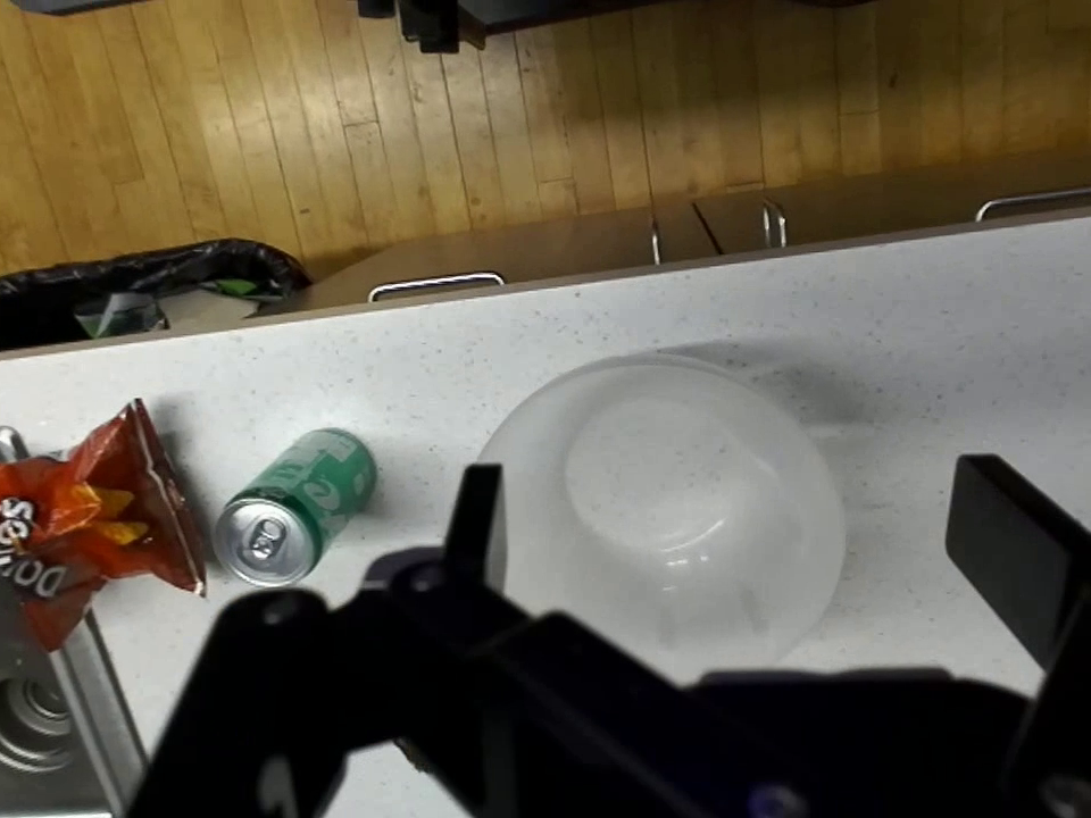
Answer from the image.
[request] Any idea how wide the green can located at column 284, row 518 is? (Unit: m)
[reply] 0.053 metres, roughly.
[request] If you measured the green can located at column 284, row 518 with a tape, what would you get along its longest side? (Unit: m)
[reply] I'd put the green can located at column 284, row 518 at 0.108 metres.
